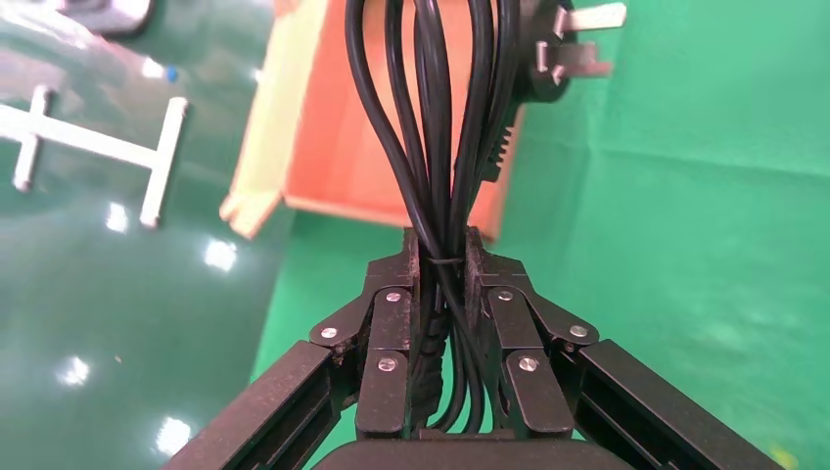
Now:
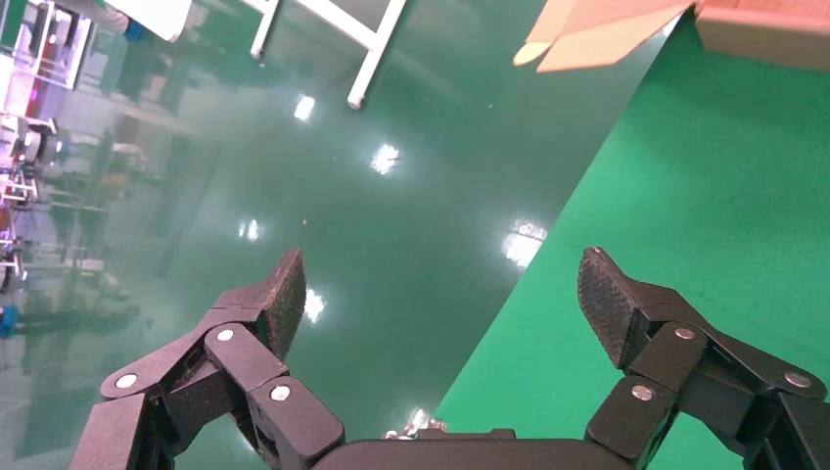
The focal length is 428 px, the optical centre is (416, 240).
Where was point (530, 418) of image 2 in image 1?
out of view
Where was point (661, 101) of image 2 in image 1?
[304, 252]
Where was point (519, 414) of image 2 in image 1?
out of view
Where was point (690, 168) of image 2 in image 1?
[330, 303]
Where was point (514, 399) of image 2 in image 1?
out of view
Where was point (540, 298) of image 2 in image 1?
hidden
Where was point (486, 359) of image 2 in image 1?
out of view
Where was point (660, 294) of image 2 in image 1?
on the gripper
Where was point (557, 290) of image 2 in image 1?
hidden
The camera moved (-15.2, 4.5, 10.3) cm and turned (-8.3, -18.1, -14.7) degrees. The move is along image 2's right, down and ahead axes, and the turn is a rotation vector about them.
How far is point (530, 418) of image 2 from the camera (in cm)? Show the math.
Same point in image 1: out of view, so can't triangulate
Estimated depth ≈ 35.3 cm
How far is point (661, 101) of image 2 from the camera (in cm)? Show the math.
Same point in image 1: (304, 252)
Lens distortion: small
Corrected for the turn = (304, 252) rotated by (8.3, 18.1, 14.7) degrees = (449, 179)
Disparity in x = 449 - 661 = -212 px
Pixels from centre = 449 - 416 = 33 px
Depth = (focal length · move right - pixels from centre · move ahead) / disparity = (428 · (-15.2) - 33 · 10.3) / (-212) = (-6505.6 - 339.9) / (-212) = -6845.5 / (-212) = 32.3 cm
